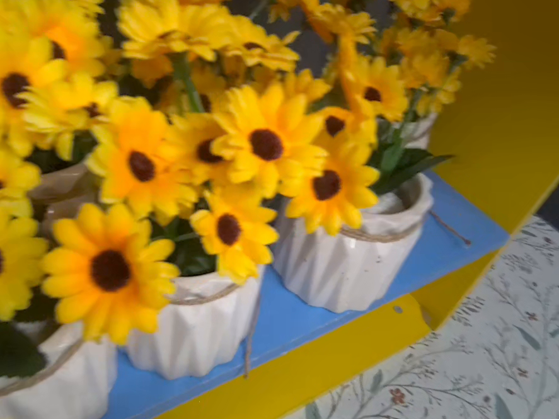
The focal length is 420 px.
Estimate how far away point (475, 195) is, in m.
0.392
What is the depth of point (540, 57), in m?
0.318
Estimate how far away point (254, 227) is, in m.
0.151
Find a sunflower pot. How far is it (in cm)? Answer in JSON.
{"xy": [340, 271], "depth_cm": 25.9}
